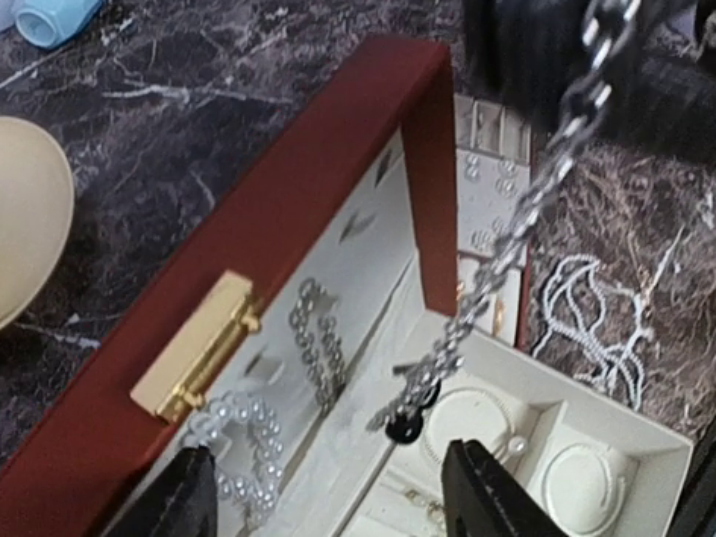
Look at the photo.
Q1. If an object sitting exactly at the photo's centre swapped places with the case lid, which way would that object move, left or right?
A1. Left

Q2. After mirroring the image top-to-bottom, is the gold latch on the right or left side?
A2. Left

